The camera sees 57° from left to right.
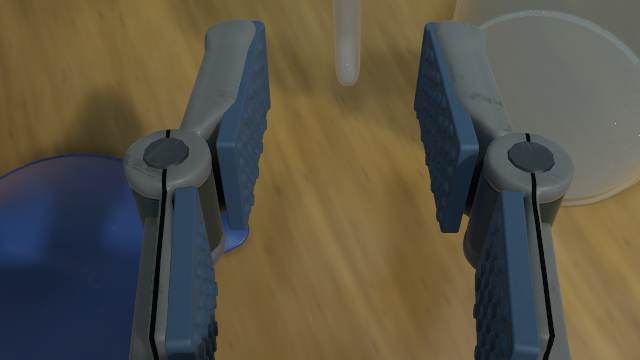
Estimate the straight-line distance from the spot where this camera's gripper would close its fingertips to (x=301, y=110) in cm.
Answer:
13.9

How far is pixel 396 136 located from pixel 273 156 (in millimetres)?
56

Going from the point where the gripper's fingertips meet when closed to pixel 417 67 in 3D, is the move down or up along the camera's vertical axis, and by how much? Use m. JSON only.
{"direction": "up", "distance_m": 0.035}

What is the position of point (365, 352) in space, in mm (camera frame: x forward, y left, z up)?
(234, -18, -68)

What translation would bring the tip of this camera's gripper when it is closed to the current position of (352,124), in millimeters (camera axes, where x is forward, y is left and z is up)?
(134, -9, 7)

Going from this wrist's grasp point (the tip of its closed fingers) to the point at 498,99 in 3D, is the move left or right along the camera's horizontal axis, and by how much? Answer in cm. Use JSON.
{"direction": "right", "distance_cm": 2.9}

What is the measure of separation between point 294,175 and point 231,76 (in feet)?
0.47

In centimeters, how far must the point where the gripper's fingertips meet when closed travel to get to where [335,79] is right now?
14.6

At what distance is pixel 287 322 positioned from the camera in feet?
0.78

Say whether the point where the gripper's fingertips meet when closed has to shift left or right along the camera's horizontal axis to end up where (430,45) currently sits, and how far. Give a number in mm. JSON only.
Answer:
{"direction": "right", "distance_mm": 19}

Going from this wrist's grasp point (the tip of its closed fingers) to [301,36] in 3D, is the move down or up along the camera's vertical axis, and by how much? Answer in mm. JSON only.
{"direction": "up", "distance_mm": 51}

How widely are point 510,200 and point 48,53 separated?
0.26 m

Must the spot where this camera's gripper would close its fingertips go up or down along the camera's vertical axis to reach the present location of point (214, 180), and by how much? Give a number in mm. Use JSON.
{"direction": "down", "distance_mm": 18}

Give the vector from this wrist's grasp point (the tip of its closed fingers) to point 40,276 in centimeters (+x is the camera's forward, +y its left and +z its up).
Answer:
(5.0, 9.2, -4.8)

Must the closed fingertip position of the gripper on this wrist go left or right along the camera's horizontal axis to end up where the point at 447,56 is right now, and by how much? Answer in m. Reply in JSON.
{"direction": "right", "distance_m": 0.021}

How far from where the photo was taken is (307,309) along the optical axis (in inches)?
9.44

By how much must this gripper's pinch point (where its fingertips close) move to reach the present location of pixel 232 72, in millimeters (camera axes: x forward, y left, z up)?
(-14, 23, 4)

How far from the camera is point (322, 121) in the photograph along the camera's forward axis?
0.27 m

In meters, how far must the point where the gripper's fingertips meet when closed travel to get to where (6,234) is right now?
0.11

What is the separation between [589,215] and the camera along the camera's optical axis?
253 mm
